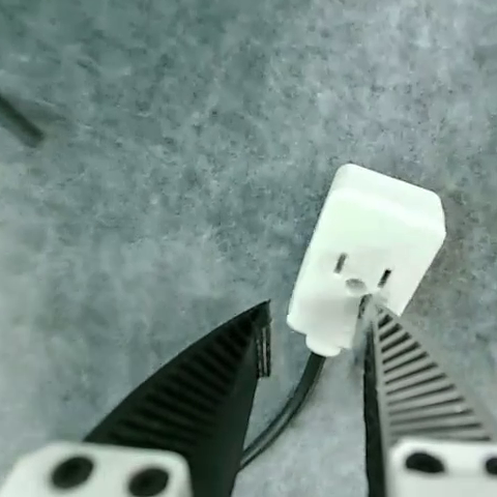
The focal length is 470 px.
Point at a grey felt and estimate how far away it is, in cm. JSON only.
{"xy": [201, 121], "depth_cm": 12.9}
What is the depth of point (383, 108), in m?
0.125
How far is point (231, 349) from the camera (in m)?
0.110
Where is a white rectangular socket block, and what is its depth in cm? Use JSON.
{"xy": [380, 230], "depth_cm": 11.5}
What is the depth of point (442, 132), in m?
0.127
